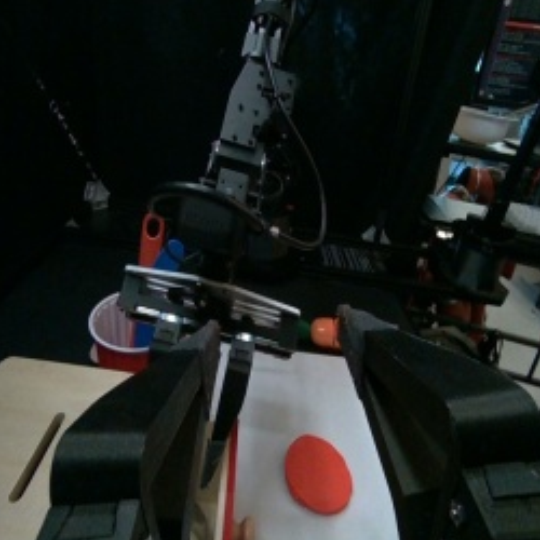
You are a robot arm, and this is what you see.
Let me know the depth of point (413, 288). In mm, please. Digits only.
614
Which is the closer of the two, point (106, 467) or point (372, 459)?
point (106, 467)
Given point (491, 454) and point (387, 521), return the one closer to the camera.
point (491, 454)
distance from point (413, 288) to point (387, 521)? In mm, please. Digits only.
376
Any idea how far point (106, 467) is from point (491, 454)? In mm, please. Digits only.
69
